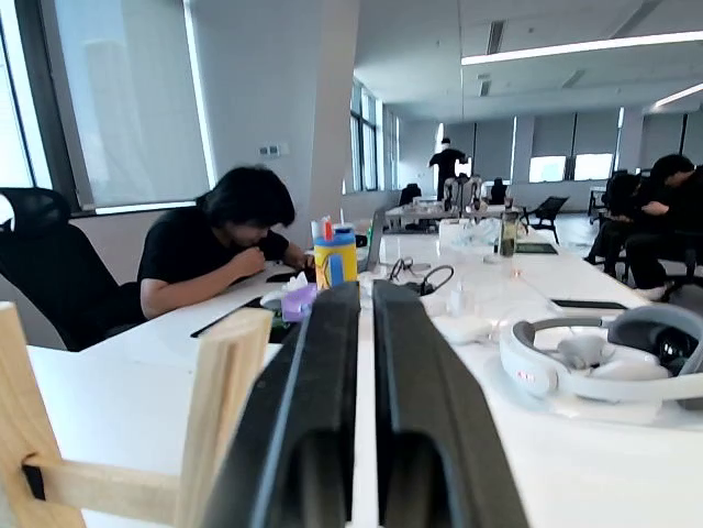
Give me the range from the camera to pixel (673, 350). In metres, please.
Approx. 0.477m.
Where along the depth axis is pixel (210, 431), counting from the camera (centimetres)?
Approx. 15.6cm.
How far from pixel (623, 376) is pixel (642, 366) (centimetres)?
Approx. 4.5cm.
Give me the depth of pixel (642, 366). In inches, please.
Approx. 17.4in.
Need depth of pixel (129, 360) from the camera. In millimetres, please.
Approx. 631mm.
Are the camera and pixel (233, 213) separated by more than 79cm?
Yes.
